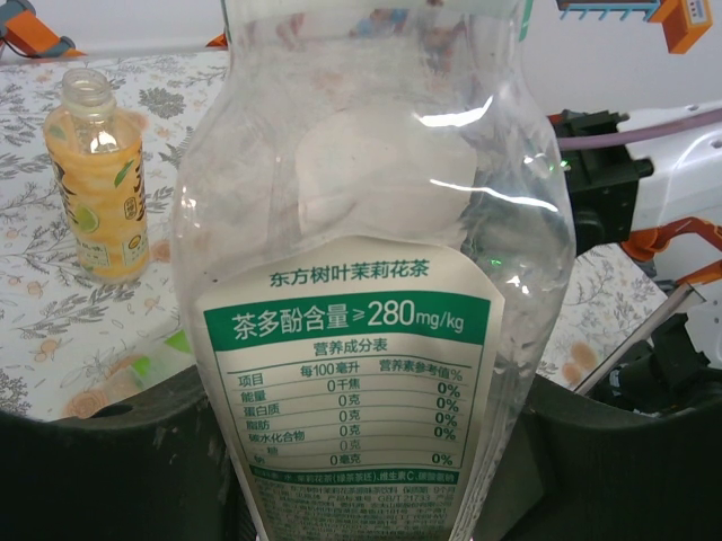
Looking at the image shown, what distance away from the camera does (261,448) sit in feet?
0.26

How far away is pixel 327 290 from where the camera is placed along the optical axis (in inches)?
2.64

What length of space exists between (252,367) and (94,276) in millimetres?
422

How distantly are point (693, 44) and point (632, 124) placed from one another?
550mm

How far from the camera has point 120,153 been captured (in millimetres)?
314

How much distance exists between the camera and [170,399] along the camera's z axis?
8.0 cm

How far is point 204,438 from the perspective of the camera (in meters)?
0.07

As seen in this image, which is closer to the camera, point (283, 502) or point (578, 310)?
point (283, 502)

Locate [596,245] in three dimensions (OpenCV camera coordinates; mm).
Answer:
(146, -16, 268)

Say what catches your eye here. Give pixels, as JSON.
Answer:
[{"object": "slim clear bottle", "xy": [372, 225]}]

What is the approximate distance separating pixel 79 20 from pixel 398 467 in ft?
2.42

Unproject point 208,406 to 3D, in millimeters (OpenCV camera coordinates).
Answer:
(-26, 24, 77)

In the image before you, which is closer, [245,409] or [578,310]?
[245,409]

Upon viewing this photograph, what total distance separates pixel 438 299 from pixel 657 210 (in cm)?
26.2

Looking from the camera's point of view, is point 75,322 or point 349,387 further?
point 75,322

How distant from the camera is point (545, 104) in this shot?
837 mm

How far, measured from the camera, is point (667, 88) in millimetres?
682

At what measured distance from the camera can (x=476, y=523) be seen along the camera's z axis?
91 mm
